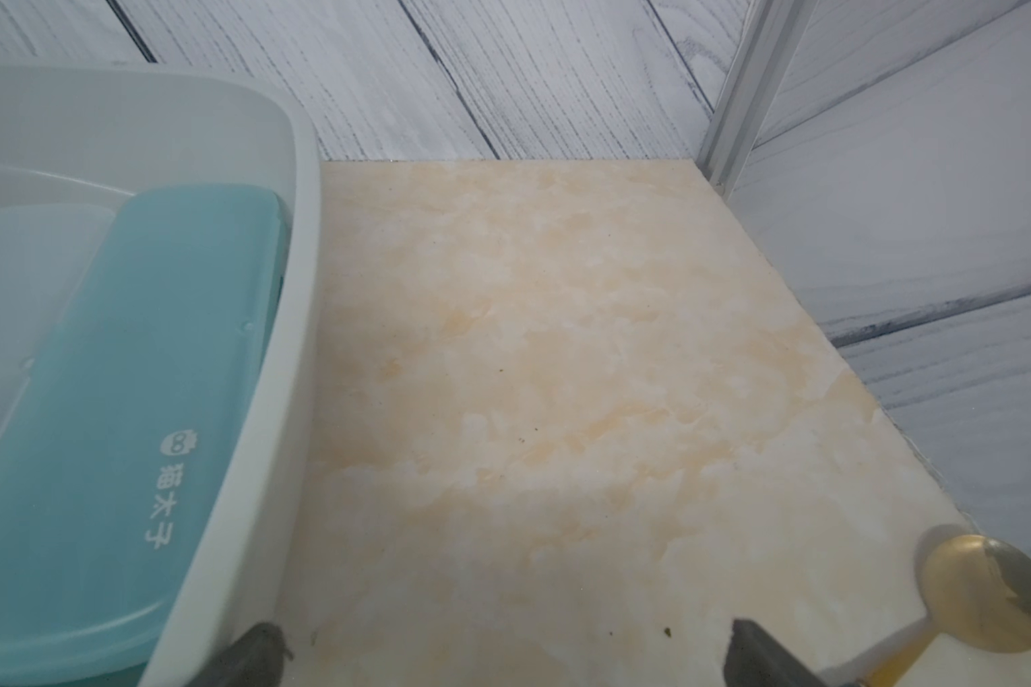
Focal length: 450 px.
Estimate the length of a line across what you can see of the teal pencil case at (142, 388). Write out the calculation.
Real size ≈ 20.0 cm
Endpoints: (8, 685), (235, 185)
Size in the image = sqrt((235 - 8)^2 + (685 - 185)^2) = 549 px
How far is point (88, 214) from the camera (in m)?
0.234
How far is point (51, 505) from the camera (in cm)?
13.2
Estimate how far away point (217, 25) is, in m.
0.314
